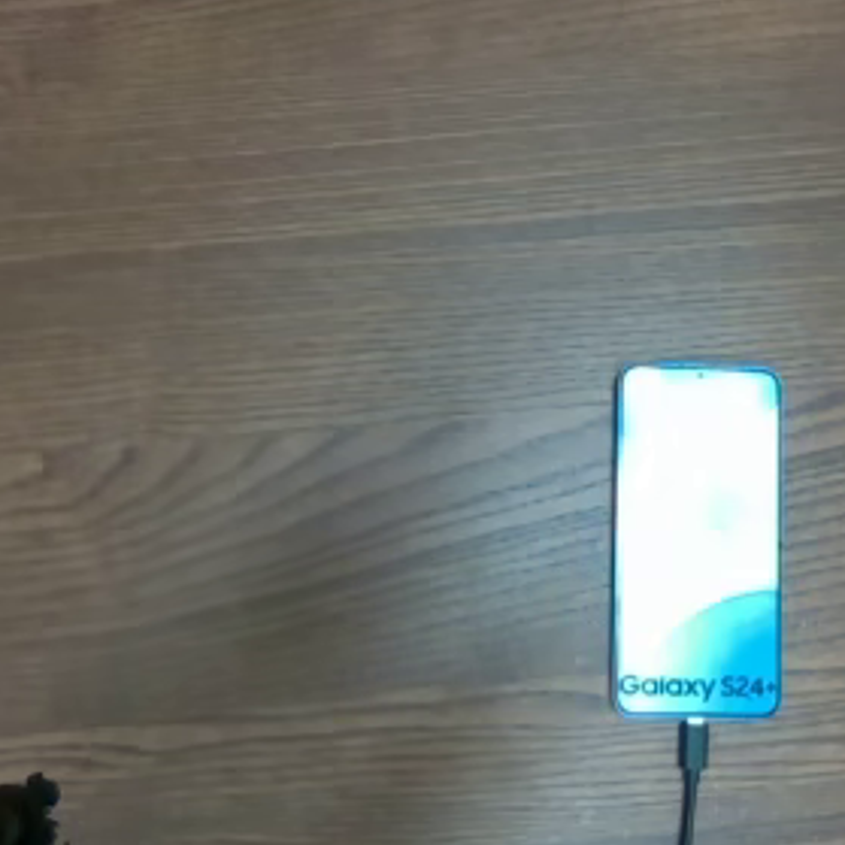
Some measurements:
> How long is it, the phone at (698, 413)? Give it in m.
It measures roughly 0.158 m.
